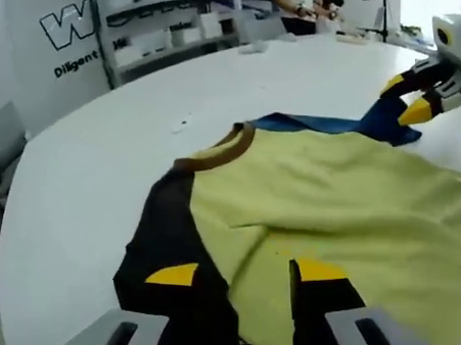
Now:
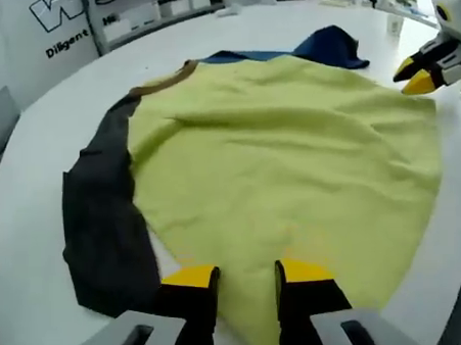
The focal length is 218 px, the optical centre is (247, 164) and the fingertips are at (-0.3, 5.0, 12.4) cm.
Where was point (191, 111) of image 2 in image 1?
[280, 216]
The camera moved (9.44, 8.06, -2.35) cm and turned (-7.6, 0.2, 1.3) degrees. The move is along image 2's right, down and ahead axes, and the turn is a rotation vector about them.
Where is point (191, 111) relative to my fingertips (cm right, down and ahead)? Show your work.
Match in image 1: (280, 216)
Lens distortion: small
Without the rotation = (280, 216) rotated by (7.6, -0.2, -1.3) degrees = (279, 185)
Disparity in x = 279 - 191 = 88 px
Pixels from centre = 279 - 247 = 32 px
Depth = (focal length * move right - pixels from centre * move ahead) / disparity = (218 * 9.44 - 32 * (-2.35)) / 88 = (2057.92 - (-75.2)) / 88 = 2133.12 / 88 = 24.2 cm
Right of the camera ~ -6.5 cm
Down from the camera ~ -6.1 cm
From the fingertips = (right, down, depth) - fingertips = (-6.5, -6.1, 24.2) - (-0.3, 5.0, 12.4) = (-6.2, -11.1, 11.8) cm
Would the fingertips close on that exact spot? no
